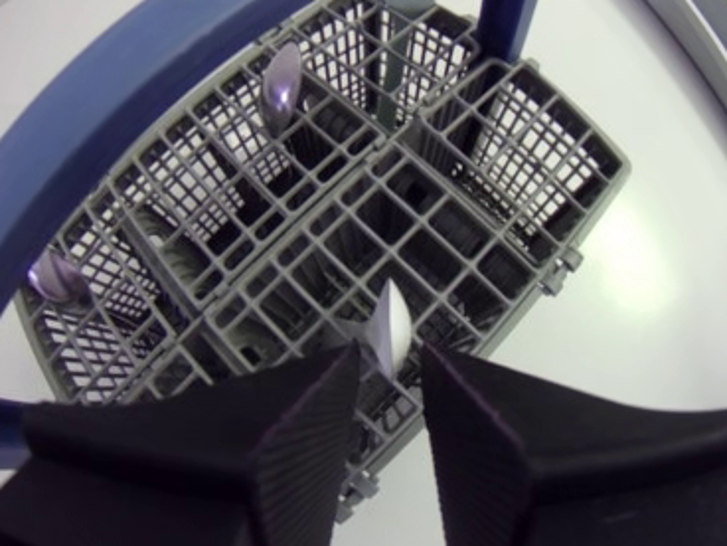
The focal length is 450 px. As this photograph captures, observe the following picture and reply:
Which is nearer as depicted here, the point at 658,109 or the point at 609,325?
the point at 609,325

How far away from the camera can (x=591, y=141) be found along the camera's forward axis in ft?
0.503

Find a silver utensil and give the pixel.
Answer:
(392, 317)

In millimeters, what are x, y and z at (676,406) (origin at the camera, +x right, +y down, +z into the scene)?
(207, 95, 238)

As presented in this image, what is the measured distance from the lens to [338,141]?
0.533 feet

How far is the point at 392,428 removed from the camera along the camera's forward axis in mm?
133

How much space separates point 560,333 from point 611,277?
5.3 centimetres

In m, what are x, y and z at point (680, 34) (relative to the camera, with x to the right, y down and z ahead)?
(0.294, -0.216, 0.294)

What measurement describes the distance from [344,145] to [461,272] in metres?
0.059

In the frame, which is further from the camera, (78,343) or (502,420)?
(78,343)

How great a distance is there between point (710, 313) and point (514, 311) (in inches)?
9.08

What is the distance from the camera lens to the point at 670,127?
284 mm

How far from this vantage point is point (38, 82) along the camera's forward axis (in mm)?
315

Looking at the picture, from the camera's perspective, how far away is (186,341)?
13.8cm

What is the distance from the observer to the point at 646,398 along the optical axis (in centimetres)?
24.1

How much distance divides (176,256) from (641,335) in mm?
270

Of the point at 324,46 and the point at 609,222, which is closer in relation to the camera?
the point at 324,46

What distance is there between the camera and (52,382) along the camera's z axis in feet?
0.445
